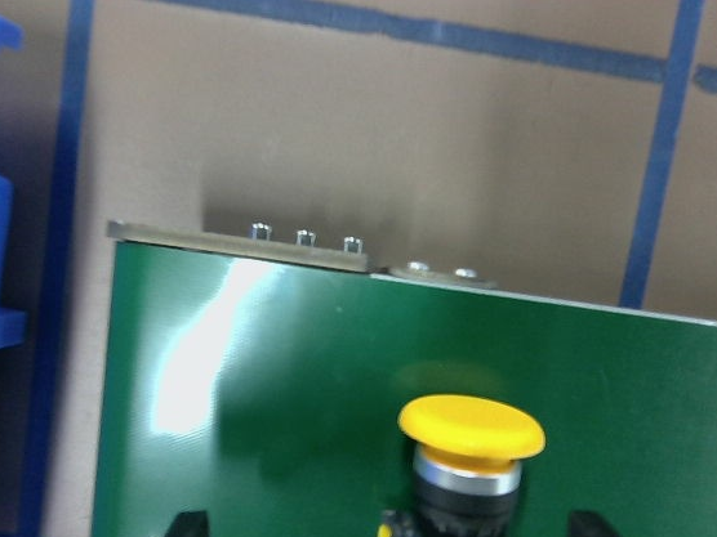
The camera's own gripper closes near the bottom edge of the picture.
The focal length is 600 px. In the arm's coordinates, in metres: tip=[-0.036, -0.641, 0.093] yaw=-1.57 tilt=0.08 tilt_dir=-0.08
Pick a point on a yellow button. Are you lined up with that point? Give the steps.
Yellow button: at (468, 426)
Going straight down, the gripper lands at: (387, 488)
Gap right in the image ≈ 0.024 m
Gap up in the image ≈ 0.022 m
Image right, in the arm's axes = (cos(yaw), sin(yaw)) = (cos(-1.57), sin(-1.57)) = (0.001, -1.000)
Image up, in the arm's axes = (-sin(yaw), cos(yaw)) = (1.000, 0.001)
Move = gap right × image right + gap up × image up = 0.024 × (0.001, -1.000) + 0.022 × (1.000, 0.001) = (0.022, -0.024) m
Goal = tip + move = (-0.036, -0.641) + (0.022, -0.024) = (-0.014, -0.665) m
Distance to move = √(0.022² + (-0.024)²) = 0.033 m
Lined up (within 0.02 m)? 0.033 ≥ 0.02, so no
